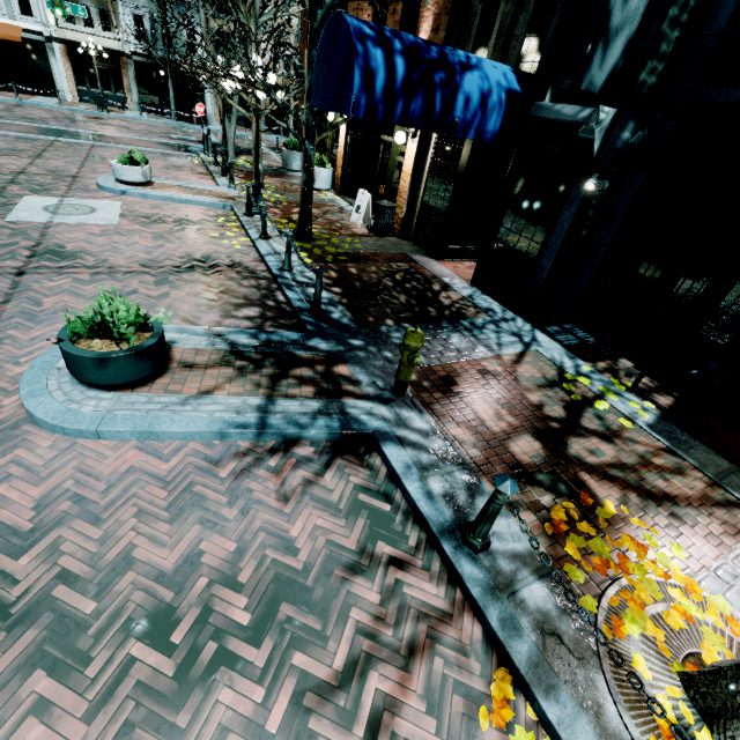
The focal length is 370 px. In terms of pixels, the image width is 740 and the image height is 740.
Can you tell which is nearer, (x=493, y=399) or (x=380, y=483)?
(x=380, y=483)

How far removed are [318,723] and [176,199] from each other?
12.6 m

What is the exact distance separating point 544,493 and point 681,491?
191 centimetres

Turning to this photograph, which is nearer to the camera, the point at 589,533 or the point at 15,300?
the point at 589,533

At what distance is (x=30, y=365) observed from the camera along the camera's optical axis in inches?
172

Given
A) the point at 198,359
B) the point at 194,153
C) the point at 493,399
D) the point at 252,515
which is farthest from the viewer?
the point at 194,153

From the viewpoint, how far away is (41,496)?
3299 millimetres

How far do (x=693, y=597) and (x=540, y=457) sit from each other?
1.79 metres

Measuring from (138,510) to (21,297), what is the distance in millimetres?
4738

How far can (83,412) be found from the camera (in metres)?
3.95

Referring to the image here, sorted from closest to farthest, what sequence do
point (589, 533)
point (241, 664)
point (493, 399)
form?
point (241, 664)
point (589, 533)
point (493, 399)

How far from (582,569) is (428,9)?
12173 millimetres

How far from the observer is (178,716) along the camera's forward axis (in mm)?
2328

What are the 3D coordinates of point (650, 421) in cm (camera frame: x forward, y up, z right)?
(563, -78, 427)

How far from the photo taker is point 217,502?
11.6 ft

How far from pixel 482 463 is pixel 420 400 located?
120cm

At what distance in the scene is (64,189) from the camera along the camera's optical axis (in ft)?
34.0

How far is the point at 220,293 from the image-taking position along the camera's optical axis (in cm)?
694

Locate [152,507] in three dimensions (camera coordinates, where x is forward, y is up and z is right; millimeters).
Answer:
(3391, -1256, -1997)

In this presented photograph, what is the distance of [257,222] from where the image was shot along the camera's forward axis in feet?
34.0

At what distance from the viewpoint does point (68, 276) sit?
6500 millimetres

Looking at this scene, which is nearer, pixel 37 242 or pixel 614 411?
pixel 614 411

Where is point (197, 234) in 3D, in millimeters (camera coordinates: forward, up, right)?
(9258, 3399, -4325)
